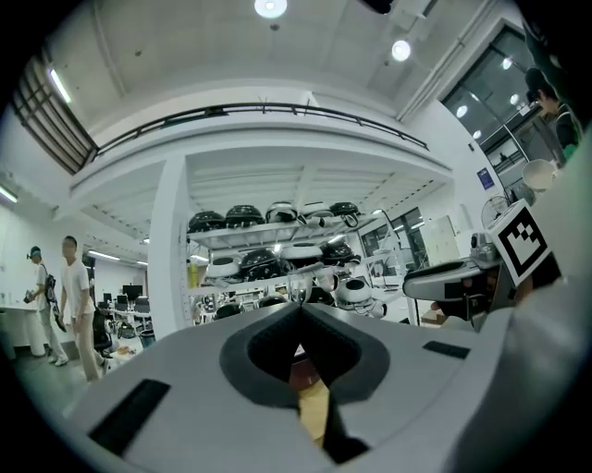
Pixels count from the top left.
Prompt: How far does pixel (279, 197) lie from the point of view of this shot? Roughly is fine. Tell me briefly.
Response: Approximately 257 cm.

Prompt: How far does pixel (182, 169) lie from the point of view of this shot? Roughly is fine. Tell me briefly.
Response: Approximately 98 cm.

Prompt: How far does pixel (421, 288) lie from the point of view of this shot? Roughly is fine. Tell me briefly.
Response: Approximately 14 cm.

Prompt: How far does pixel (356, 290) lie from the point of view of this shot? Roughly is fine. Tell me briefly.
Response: Approximately 113 cm.

